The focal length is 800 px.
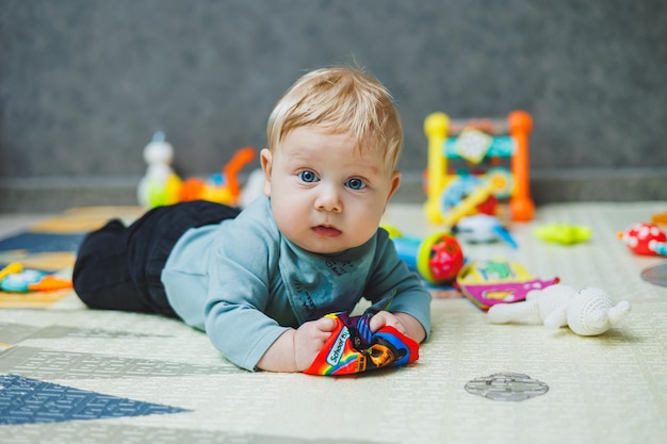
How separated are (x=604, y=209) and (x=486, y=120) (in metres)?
0.37

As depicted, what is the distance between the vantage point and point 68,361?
1.03 metres

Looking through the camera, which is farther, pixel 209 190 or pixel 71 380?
pixel 209 190

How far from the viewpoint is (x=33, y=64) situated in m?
2.19

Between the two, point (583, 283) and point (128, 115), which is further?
point (128, 115)

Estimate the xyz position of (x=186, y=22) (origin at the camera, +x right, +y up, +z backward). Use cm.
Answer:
(-39, 53, -214)

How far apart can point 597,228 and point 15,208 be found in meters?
1.54

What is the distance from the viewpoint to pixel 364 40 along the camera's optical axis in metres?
2.10

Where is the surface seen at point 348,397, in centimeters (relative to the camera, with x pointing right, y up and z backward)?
(2, -19, -88)

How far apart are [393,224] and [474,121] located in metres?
0.35

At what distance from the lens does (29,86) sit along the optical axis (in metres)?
2.20

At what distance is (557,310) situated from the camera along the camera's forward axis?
1.08 metres

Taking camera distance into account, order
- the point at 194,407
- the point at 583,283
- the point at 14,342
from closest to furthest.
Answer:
the point at 194,407
the point at 14,342
the point at 583,283

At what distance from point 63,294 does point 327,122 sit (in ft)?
2.17

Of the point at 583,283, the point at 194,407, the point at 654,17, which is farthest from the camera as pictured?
the point at 654,17

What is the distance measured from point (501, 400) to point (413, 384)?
0.34 feet

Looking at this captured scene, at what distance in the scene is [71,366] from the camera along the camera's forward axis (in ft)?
3.30

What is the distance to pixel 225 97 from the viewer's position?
7.13 feet

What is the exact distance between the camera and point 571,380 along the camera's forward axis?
36.2 inches

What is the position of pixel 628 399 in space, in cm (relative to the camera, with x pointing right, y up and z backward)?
(32, -19, -86)

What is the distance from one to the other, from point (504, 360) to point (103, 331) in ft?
1.87

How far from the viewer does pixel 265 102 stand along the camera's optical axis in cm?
216

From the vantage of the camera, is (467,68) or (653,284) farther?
(467,68)
